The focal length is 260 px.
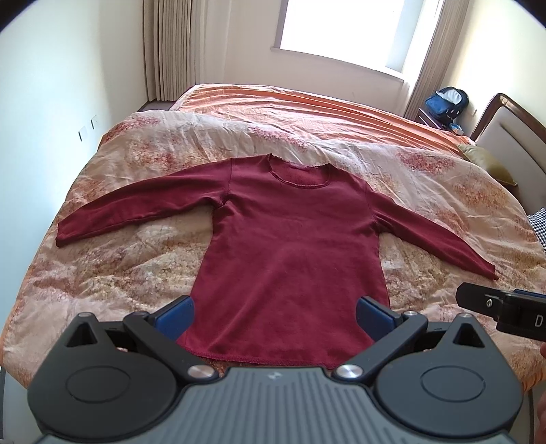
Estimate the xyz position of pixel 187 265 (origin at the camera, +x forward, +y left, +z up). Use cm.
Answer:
(47.9, 17.1, -5.6)

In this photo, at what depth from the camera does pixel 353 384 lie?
53 millimetres

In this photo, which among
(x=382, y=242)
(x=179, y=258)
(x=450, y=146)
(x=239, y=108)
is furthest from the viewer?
(x=450, y=146)

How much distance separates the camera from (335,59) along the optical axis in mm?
2160

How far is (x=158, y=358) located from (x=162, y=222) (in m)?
0.503

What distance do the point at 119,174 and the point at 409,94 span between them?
9.676ft

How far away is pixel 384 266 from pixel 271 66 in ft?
8.294

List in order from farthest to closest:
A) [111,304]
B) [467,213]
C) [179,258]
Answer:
[467,213] > [179,258] > [111,304]

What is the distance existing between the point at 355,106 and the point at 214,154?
3.852 feet

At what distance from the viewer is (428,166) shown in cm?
81.2

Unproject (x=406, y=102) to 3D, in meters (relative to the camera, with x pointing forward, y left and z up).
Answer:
(2.303, -1.515, 1.538)

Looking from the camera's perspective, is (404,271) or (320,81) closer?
(404,271)

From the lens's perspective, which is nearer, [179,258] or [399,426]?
[399,426]

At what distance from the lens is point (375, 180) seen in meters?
0.753

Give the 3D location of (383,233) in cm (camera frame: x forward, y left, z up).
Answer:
(60.4, -27.8, 0.8)

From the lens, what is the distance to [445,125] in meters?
1.868

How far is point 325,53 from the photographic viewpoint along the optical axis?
7.213ft

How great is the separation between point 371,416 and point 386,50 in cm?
345.6

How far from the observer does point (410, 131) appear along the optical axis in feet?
4.444

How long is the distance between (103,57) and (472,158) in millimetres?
2755

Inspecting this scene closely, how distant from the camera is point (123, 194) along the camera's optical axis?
0.518 m

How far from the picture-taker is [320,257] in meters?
0.531

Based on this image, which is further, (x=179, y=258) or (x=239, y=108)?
(x=239, y=108)
